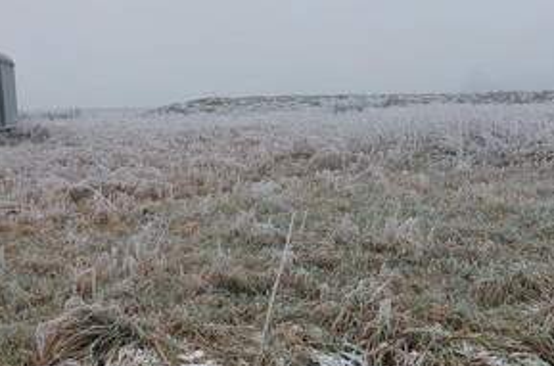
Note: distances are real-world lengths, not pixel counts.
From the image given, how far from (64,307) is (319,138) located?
24.8ft

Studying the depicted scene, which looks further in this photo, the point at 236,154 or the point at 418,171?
the point at 236,154

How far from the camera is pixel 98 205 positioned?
6.70 metres

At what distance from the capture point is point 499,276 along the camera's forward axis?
4232mm

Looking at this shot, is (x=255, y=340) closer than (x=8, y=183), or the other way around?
(x=255, y=340)

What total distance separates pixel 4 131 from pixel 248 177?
953 cm

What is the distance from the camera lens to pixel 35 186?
7822mm

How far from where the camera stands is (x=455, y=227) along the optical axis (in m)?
5.45

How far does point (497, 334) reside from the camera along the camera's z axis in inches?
139

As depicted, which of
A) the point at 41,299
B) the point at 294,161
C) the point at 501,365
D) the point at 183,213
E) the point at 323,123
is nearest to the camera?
the point at 501,365

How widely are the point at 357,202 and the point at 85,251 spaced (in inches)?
112

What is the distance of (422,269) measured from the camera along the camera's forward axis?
4.54 m

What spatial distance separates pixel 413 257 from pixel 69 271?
2563 mm

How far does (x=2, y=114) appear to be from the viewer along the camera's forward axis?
15.8m

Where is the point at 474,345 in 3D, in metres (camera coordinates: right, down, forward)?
(1.07, 0.88, 3.38)

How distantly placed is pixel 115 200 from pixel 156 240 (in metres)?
1.98

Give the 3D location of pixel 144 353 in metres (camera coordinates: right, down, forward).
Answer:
(-0.70, 0.90, 3.40)

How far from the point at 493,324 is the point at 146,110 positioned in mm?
31420

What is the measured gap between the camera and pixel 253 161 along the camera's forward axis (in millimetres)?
9630

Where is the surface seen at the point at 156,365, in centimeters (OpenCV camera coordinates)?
(-62, 93, 330)

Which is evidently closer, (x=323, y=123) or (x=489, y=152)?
(x=489, y=152)

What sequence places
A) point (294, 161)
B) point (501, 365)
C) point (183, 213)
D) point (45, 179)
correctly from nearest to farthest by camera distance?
point (501, 365) < point (183, 213) < point (45, 179) < point (294, 161)

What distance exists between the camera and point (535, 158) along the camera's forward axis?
892cm
